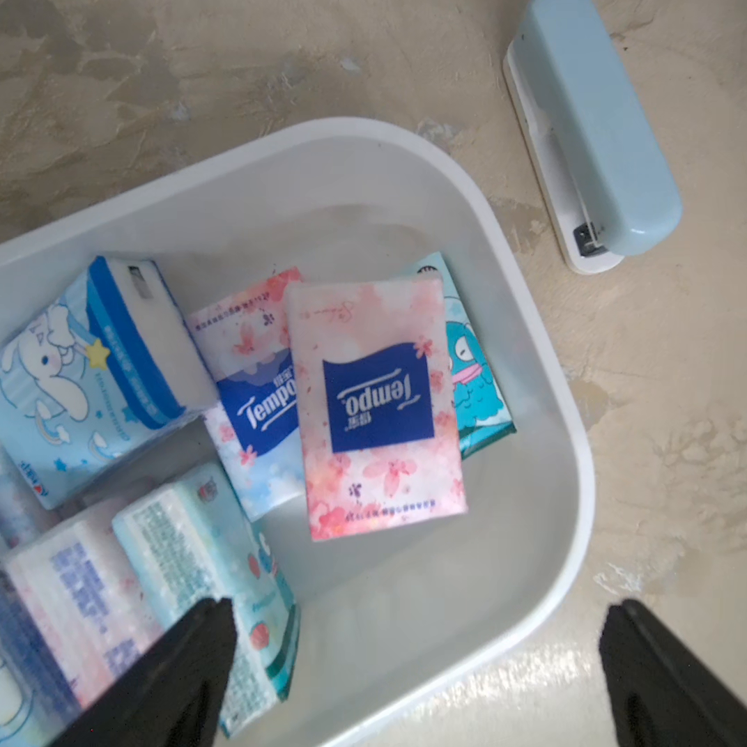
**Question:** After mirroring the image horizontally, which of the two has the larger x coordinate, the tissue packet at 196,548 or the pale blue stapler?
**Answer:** the tissue packet

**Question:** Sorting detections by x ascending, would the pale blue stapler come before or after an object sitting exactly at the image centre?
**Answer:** after

